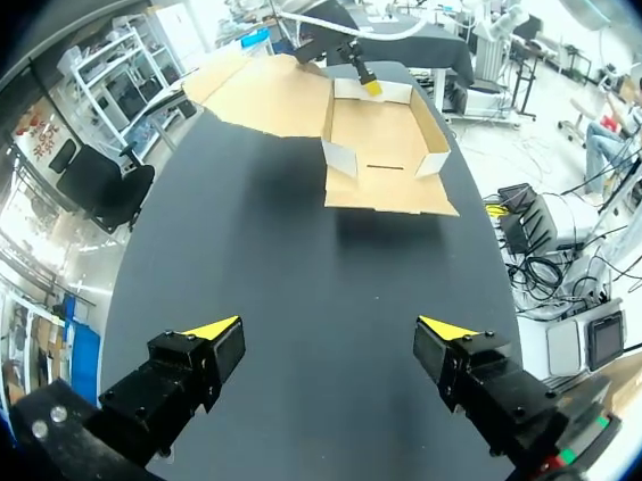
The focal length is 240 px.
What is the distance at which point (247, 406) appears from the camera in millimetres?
227

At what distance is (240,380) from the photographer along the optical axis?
0.245 metres

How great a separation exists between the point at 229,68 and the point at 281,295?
1.015 ft

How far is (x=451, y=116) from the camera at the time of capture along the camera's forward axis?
4.444ft

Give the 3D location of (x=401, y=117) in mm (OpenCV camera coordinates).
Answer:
(131, -203, 342)

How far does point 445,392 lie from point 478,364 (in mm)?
21

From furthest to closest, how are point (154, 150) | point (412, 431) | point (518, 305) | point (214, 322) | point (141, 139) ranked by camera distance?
point (154, 150)
point (141, 139)
point (518, 305)
point (214, 322)
point (412, 431)

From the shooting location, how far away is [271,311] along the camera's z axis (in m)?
0.284

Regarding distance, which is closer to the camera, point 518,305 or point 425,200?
point 425,200

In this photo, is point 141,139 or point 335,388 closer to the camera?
point 335,388

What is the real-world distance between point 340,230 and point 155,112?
171.8 centimetres

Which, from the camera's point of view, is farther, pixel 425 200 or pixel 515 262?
pixel 515 262

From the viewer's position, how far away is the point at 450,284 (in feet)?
0.814

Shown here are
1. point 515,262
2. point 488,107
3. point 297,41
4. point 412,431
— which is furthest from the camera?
point 297,41

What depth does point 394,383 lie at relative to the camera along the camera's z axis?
21.1 centimetres

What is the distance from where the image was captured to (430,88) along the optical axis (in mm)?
1422

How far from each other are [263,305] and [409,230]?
0.209 meters

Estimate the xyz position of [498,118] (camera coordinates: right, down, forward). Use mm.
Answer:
(1327, -924, 1267)

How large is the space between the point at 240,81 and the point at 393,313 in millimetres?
331

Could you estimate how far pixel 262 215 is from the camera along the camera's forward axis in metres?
0.364

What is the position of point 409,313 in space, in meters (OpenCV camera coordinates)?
(0.097, 0.081, 0.245)

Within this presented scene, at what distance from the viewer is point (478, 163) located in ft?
3.995

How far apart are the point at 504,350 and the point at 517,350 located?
0.214 metres
